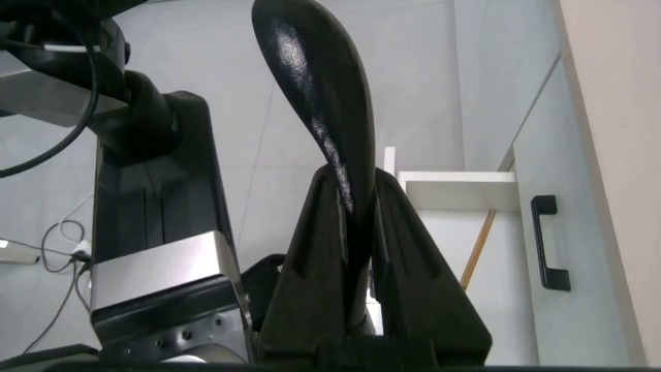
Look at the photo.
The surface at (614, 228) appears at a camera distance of 10 in.
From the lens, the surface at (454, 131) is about 43 in away.
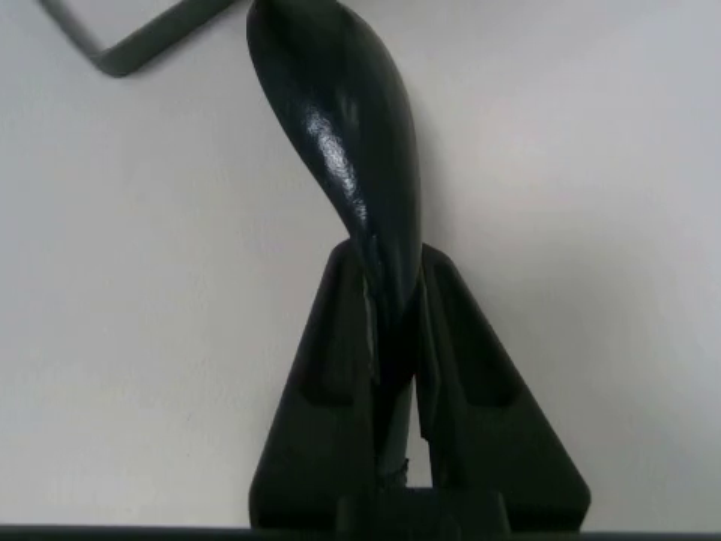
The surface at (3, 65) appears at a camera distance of 6 in.
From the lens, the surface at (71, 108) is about 6 in away.
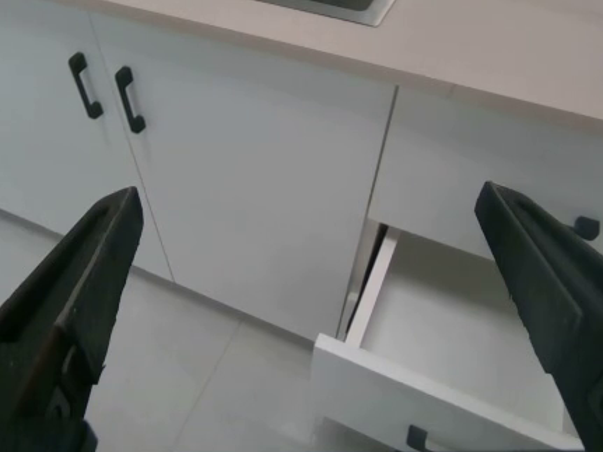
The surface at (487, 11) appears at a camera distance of 20 in.
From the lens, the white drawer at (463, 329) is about 27 in away.
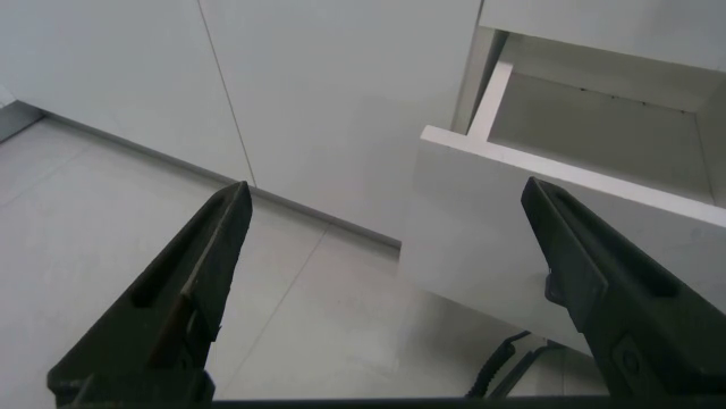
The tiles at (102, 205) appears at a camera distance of 32 in.
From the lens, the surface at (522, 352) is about 25 in away.
